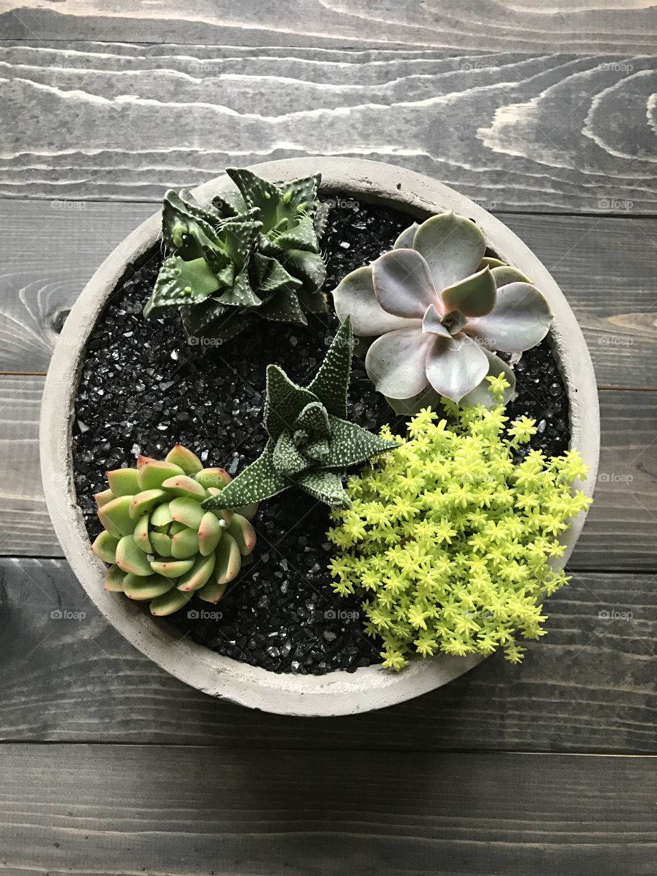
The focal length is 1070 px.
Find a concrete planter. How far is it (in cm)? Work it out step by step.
Position in the image: (189, 653)
Edge pixels: (154, 657), (460, 197)
Apparent size = sqrt((460 - 154)**2 + (657 - 197)**2) = 552 px
Real size ~ 25.4 cm
Distance from the camera = focal length * real size / apparent size = 1070 * 25.4 / 552 = 49.2 cm
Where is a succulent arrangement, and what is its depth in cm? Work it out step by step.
Position in the image: (401, 491)
Edge pixels: (170, 193), (520, 659)
Apparent size = sqrt((520 - 170)**2 + (659 - 193)**2) = 583 px
Real size ~ 25.6 cm
Distance from the camera = focal length * real size / apparent size = 1070 * 25.6 / 583 = 47.0 cm
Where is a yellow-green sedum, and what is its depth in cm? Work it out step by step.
Position in the image: (457, 536)
Edge pixels: (384, 665), (525, 418)
Apparent size = sqrt((525 - 384)**2 + (665 - 418)**2) = 284 px
Real size ~ 12.5 cm
Distance from the camera = focal length * real size / apparent size = 1070 * 12.5 / 284 = 47.1 cm
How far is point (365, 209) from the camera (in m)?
0.526
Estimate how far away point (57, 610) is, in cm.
58.5
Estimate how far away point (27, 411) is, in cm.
59.5
